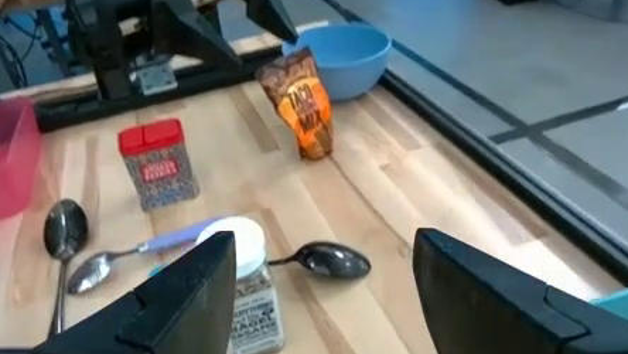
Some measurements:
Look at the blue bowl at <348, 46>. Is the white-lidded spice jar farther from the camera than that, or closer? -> closer
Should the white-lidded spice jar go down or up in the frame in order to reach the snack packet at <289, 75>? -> up
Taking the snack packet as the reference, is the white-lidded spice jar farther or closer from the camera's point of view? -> closer
